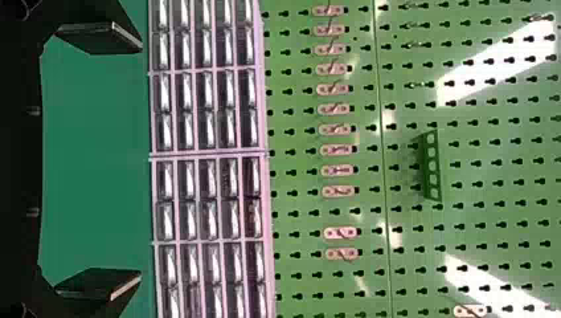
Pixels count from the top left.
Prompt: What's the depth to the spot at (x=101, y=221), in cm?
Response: 40.4 centimetres

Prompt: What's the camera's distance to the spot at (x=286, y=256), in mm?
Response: 691 millimetres

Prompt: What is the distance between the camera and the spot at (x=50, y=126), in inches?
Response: 12.9 inches

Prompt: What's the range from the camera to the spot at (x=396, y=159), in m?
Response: 0.692 metres

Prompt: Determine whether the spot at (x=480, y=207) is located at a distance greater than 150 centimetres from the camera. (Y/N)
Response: N

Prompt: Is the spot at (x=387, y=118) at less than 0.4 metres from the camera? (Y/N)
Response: N

